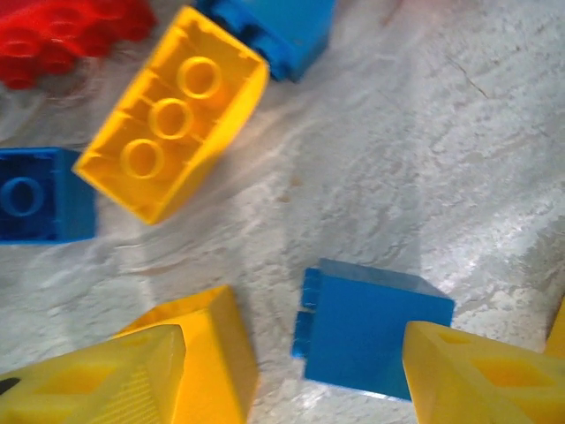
Query: Image question: is the yellow lego at [197, 90] up or down from the blue block at [46, 202]?
Result: up
Query: width of the yellow lego at [197, 90] more than 0.07 m?
Result: no
Query: one word, left or right: which side of the blue lego at [287, 31] is the yellow lego at [197, 90] on in the picture?
Result: left
Query: To get to the blue block at [46, 202] in this view, which way must the yellow lego at [197, 90] slide, left or right?
Result: left
Query: Should the blue lego at [287, 31] go down or up in the frame in order to reach the blue block at [46, 202]?
Result: down
